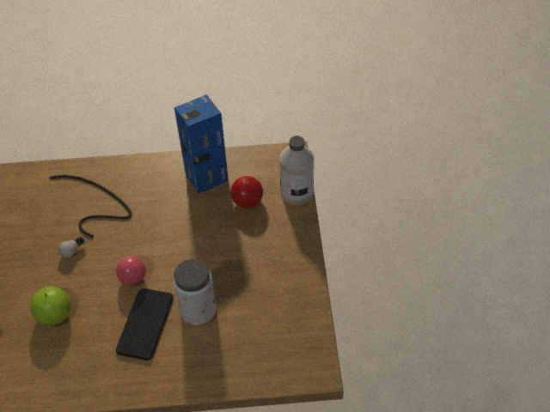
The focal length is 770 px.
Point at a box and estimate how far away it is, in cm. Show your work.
Location: (202, 143)
Edges: (181, 147), (224, 140)
Size in the image = √((224 − 181)² + (147 − 140)²) = 44 px
Real size ≈ 8.8 cm
Depth = focal length × real size / size in the image = 770 × 8.8 / 44 = 154.0 cm
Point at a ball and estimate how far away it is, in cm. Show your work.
Location: (131, 270)
Edges: (116, 270), (145, 270)
Size in the image = 145 − 116 = 29 px
Real size ≈ 5.4 cm
Depth = focal length × real size / size in the image = 770 × 5.4 / 29 = 143.4 cm
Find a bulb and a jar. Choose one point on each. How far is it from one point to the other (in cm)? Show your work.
Bulb: pixel (70, 247), depth ≈ 150.3 cm
Jar: pixel (194, 292), depth ≈ 133.4 cm
Difference in the image plane ≈ 27.1 cm
Depth difference = 150.3 − 133.4 = 16.9 cm
Straight-line distance = √(difference in the image plane² + depth difference²) = √(27.1² + 16.9²) = 31.9 cm
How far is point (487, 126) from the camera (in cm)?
266.9
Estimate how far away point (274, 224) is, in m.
1.565
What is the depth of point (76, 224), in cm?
157.7
